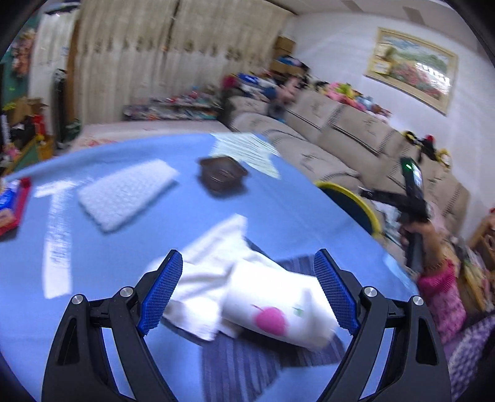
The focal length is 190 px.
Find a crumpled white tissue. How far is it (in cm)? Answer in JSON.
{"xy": [210, 278], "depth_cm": 16.0}
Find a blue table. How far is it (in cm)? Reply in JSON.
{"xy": [124, 247], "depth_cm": 17.2}
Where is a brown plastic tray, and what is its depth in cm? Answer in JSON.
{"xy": [221, 176], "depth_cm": 28.4}
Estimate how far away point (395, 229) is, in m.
0.76
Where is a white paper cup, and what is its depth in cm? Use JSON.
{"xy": [278, 312], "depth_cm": 11.7}
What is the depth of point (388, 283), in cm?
22.8
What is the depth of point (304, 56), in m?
2.05
